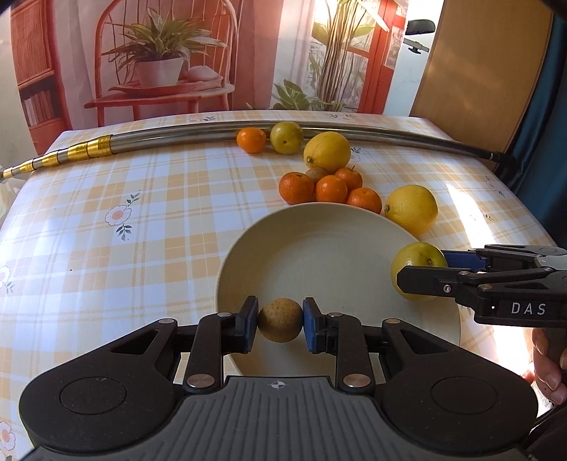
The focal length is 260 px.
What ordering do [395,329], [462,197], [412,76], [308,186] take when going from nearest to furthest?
[395,329] → [308,186] → [462,197] → [412,76]

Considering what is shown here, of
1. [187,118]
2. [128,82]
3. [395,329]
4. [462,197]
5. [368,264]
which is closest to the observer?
[395,329]

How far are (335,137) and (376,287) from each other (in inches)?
7.21

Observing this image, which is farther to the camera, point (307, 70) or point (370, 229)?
point (307, 70)

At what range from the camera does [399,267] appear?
18.1 centimetres

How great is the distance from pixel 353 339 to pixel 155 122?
471mm

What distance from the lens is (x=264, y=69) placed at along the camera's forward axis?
0.65 m

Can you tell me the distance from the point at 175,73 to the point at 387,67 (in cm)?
64.6

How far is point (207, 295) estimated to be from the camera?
20.1 centimetres

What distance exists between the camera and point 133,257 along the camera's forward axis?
215mm

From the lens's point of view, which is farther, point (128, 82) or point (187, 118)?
point (128, 82)

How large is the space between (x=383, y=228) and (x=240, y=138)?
21.4 cm

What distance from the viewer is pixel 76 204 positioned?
0.814 feet

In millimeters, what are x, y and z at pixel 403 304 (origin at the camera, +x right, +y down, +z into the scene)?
(108, 56, 208)

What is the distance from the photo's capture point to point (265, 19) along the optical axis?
0.53 meters

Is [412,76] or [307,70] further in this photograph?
[412,76]

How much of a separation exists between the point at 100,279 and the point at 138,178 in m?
0.15

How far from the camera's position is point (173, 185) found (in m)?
0.29

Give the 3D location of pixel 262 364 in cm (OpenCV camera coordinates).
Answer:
(-1.1, 8.3, 16.2)

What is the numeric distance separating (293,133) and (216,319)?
0.29 meters

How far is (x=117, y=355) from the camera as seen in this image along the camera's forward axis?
0.208 feet

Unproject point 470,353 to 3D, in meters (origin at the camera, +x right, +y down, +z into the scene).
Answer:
(0.060, 0.035, 0.061)

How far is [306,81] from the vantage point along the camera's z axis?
69.1 cm
